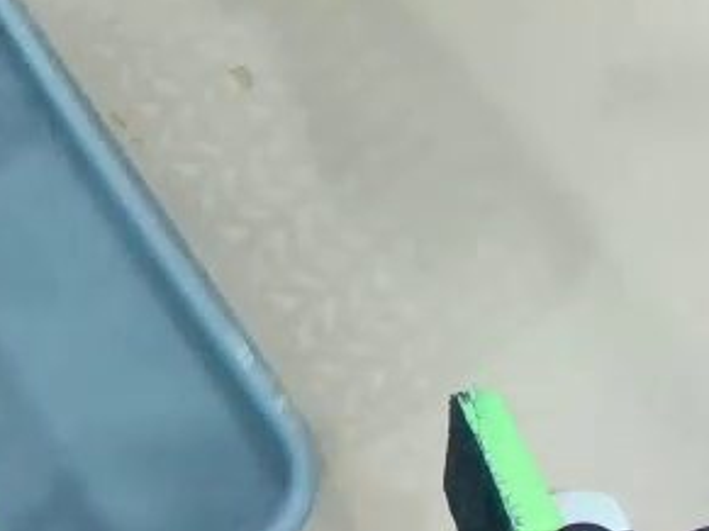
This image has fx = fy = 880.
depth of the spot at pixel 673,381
34.8 cm
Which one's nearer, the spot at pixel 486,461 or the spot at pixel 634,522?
the spot at pixel 486,461
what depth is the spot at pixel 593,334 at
35.2 cm
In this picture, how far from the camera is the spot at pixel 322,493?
34.9 cm
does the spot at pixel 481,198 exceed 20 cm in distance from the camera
yes
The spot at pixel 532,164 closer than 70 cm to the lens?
yes
